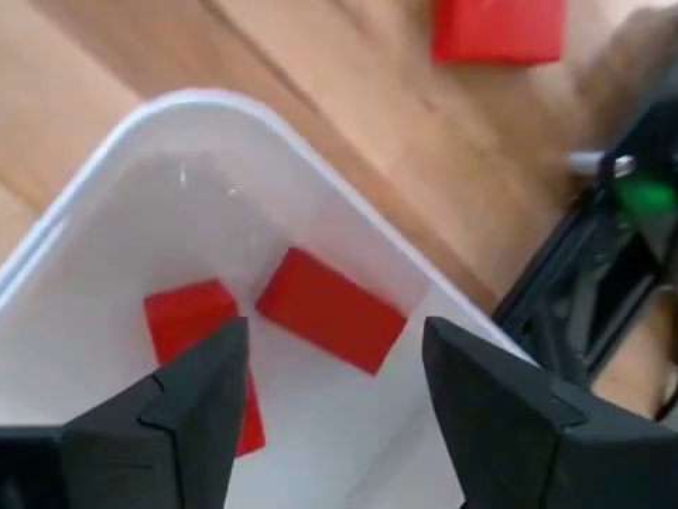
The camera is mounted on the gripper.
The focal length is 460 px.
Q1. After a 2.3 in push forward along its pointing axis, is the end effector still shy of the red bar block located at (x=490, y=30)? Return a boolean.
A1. True

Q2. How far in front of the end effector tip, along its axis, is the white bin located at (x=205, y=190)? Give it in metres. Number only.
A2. 0.079

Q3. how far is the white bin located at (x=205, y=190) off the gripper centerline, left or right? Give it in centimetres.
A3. 4.6 to the left

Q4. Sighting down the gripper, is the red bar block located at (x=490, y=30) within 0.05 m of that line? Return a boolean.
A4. False

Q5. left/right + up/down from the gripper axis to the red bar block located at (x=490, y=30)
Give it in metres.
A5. 0.072 to the right, then 0.077 up

